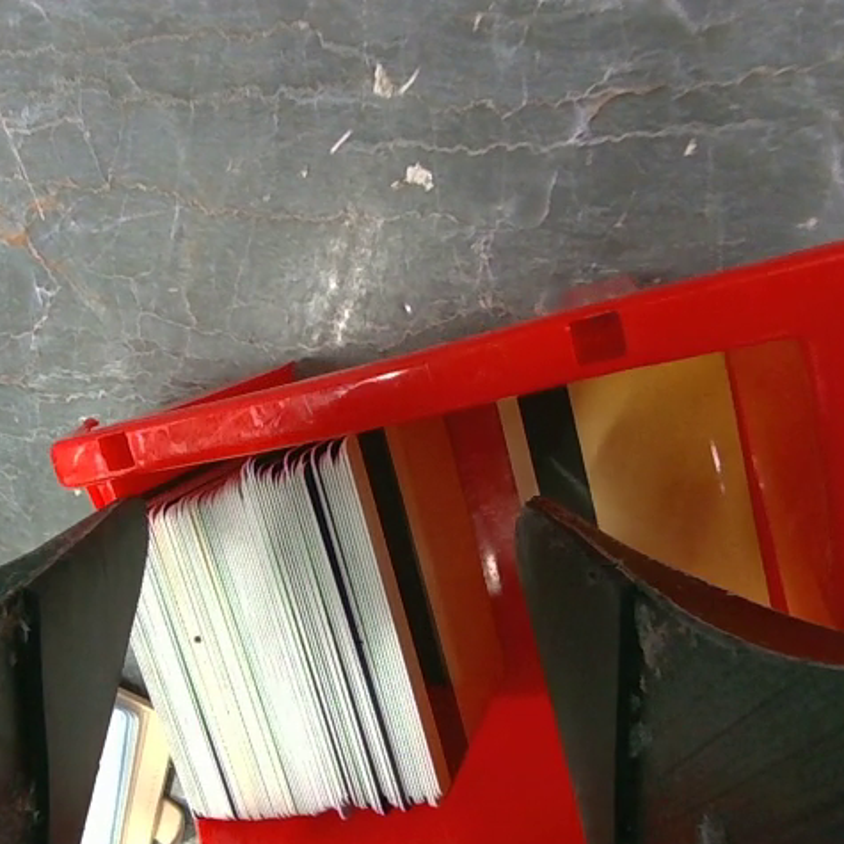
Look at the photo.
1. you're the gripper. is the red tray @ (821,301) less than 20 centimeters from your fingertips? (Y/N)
Y.
